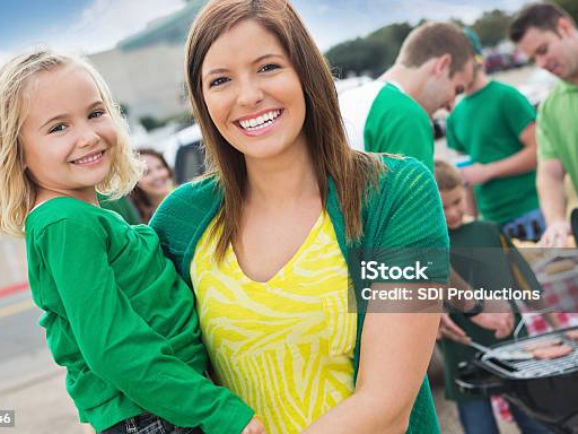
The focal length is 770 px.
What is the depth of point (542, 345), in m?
2.039
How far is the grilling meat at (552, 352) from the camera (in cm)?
195.1
